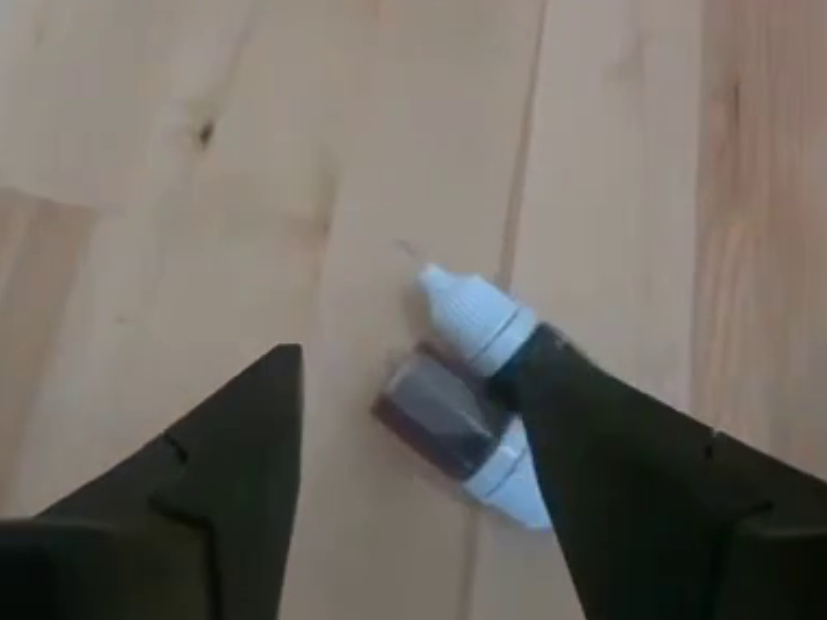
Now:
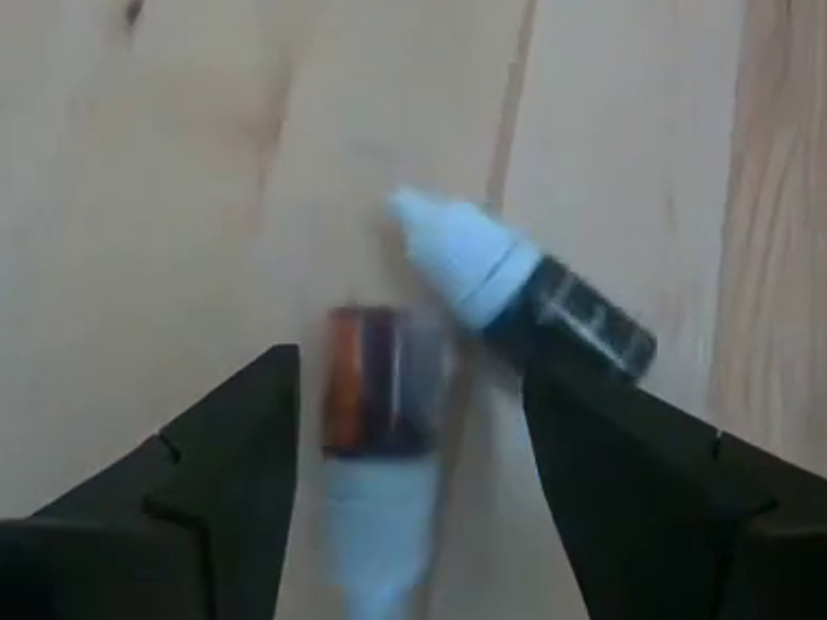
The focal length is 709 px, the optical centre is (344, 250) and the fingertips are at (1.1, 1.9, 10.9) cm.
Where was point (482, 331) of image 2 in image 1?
[490, 379]
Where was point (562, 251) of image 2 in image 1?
[557, 317]
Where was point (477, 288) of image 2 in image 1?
[487, 345]
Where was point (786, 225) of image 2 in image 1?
[744, 297]
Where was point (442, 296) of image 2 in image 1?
[459, 351]
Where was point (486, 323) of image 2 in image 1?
[493, 372]
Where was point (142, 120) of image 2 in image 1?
[217, 223]
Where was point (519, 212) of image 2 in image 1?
[525, 289]
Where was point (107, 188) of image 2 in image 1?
[190, 279]
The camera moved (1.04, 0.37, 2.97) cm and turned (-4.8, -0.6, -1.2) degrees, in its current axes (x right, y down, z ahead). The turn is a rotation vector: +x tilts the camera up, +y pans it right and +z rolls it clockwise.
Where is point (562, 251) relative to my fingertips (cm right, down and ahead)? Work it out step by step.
Same point in image 1: (557, 317)
Lens distortion: small, but the shift is too small to rely on once the turn is undone
Estimated depth: about 13.2 cm
Right of the camera = (x - centre x) * depth / focal length = (562 - 344) * 13.2 / 709 = 4.1 cm
Down from the camera = (y - centre y) * depth / focal length = (251 - 250) * 13.2 / 709 = 0.0 cm
Offset = (right, down, depth) - fingertips = (4.1, 0.0, 13.2) - (1.1, 1.9, 10.9) = (3.0, -1.9, 2.3) cm
If I closed now, would that point be between the fingertips? no
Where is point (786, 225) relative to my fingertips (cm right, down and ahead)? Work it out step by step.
Same point in image 1: (744, 297)
Lens distortion: small
Corrected for the turn = (744, 297) rotated by (4.8, 0.6, 1.2) degrees = (752, 246)
Disparity in x = 752 - 786 = -34 px
Pixels from centre = 752 - 344 = 408 px
Depth = (focal length * move right - pixels from centre * move ahead) / disparity = (709 * 1.04 - 408 * 2.97) / (-34) = (737.36 - 1211.76) / (-34) = -474.4 / (-34) = 14.0 cm
Right of the camera = (x - centre x) * depth / focal length = (786 - 344) * 14.0 / 709 = 8.7 cm
Down from the camera = (y - centre y) * depth / focal length = (225 - 250) * 14.0 / 709 = -0.5 cm
Offset = (right, down, depth) - fingertips = (8.7, -0.5, 14.0) - (1.1, 1.9, 10.9) = (7.6, -2.4, 3.1) cm
If I closed now, would that point be between the fingertips? no
